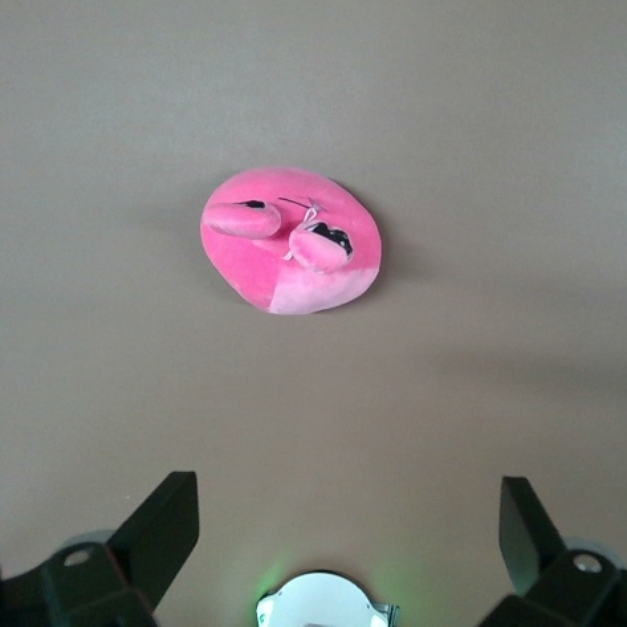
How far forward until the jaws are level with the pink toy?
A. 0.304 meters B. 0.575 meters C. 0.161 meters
A.

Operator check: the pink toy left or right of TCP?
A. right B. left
B.

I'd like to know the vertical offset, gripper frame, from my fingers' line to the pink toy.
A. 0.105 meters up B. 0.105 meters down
A.

